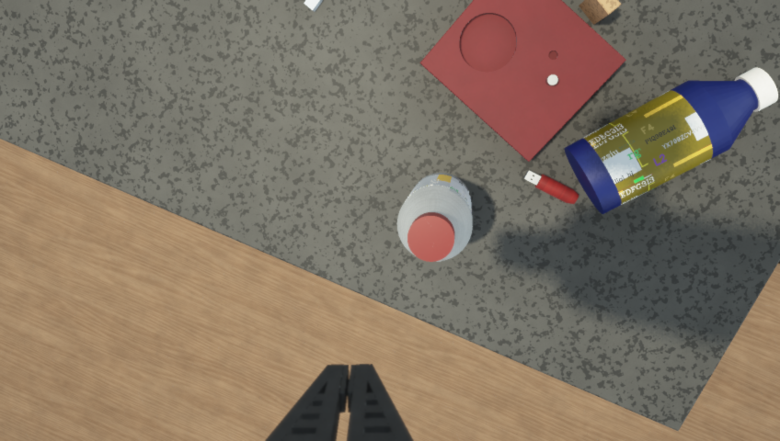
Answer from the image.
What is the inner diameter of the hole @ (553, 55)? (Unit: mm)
7
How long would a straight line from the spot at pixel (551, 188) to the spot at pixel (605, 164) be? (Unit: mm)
61
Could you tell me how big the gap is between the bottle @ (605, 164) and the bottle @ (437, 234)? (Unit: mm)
85
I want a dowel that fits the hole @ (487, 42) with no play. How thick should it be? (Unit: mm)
44
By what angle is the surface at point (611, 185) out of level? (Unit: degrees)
13
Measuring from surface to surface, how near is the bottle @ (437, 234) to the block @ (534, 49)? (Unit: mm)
50
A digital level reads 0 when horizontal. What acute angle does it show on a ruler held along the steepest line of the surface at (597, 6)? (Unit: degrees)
89
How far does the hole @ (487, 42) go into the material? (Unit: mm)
6
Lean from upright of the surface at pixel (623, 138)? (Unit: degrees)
50
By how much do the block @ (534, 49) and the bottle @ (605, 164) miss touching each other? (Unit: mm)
13
